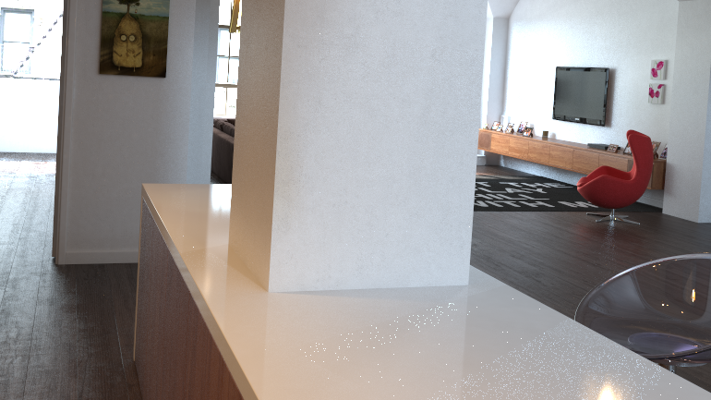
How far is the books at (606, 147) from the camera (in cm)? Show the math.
Edges: (587, 146), (620, 148)
True span ≈ 45.1 cm
Span in pixels = sqrt((620 - 587)^2 + (148 - 146)^2) = 33 px
Focal length ≈ 820 px
Depth = focal length * true span / span in pixels = 820 * 45.1 / 33 = 1120.7 cm
